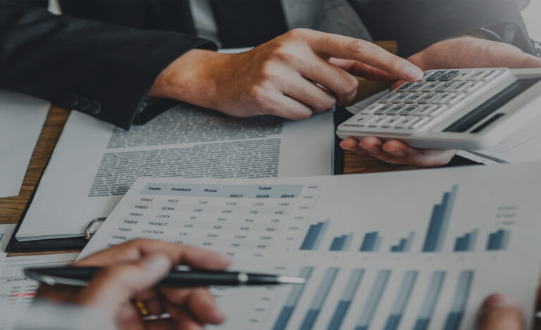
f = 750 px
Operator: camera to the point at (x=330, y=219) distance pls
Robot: 43.8 cm or so.
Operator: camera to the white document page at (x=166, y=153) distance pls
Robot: 56.3 cm or so.
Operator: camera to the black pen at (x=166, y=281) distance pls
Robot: 38.0 cm or so.
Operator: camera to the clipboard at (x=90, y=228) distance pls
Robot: 49.9 cm or so.
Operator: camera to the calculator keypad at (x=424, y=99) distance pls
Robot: 48.5 cm or so.
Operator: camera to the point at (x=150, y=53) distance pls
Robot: 63.0 cm or so.
